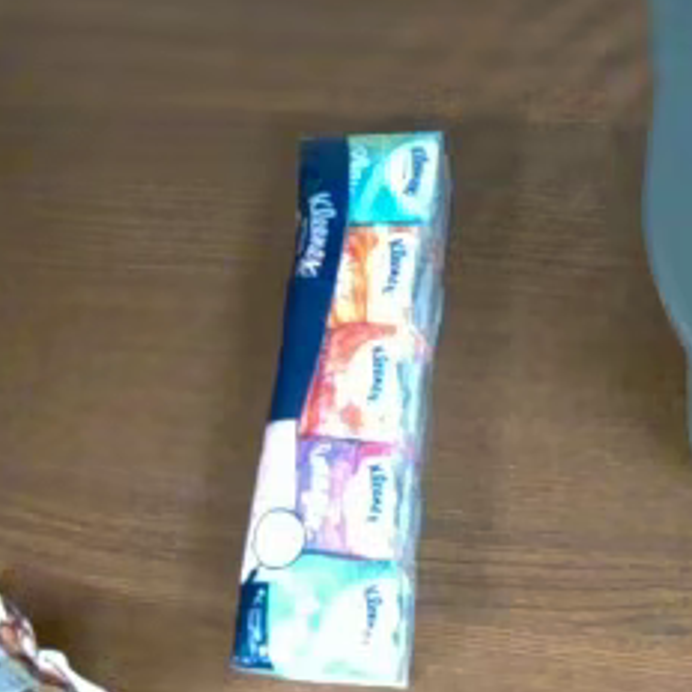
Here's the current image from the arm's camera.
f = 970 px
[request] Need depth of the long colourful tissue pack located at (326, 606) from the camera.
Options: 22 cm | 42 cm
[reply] 42 cm
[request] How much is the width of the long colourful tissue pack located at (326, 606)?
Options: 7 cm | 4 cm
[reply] 7 cm
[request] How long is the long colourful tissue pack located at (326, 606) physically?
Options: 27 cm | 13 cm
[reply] 27 cm
